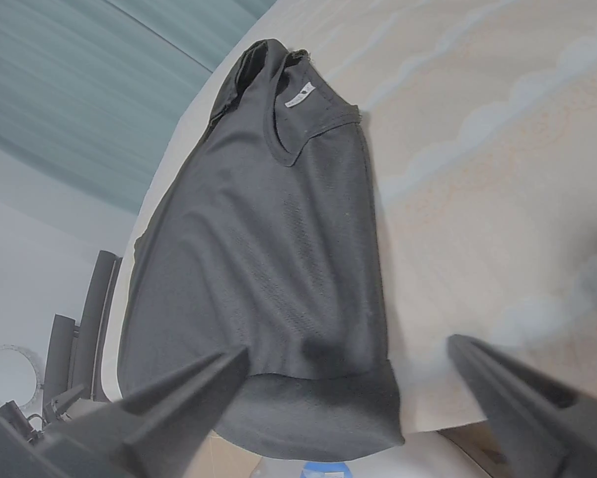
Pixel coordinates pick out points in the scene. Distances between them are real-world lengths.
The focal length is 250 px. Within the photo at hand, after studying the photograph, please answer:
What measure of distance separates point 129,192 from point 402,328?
8.929ft

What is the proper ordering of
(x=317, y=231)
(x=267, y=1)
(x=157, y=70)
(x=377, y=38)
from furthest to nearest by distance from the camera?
(x=157, y=70), (x=267, y=1), (x=377, y=38), (x=317, y=231)

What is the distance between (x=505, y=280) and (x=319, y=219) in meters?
0.10

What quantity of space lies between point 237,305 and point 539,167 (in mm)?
187

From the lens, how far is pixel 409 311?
92 mm

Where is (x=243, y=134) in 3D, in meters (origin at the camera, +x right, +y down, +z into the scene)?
(-0.067, -0.122, 0.288)

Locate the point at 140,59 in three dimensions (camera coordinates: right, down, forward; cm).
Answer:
(-103.9, -107.6, 127.7)

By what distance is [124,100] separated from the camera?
149.3 centimetres

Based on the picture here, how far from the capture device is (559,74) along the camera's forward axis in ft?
0.19

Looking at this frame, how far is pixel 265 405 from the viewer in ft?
0.43

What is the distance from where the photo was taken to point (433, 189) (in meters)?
0.10

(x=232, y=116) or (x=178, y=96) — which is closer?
(x=232, y=116)

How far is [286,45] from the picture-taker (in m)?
0.35

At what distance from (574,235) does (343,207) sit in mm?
102

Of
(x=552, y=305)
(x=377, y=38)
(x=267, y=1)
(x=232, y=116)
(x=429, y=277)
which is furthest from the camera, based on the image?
(x=267, y=1)

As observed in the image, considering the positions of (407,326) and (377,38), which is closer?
(407,326)

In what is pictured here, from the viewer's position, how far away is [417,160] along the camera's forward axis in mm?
109

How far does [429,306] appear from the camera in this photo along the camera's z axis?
87 mm

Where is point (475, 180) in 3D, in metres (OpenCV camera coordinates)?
(0.069, -0.022, 0.084)

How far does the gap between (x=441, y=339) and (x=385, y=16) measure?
0.847 ft

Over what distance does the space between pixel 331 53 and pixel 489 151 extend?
213 mm

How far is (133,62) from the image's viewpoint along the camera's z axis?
128.7cm

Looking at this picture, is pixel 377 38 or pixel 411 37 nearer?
pixel 411 37
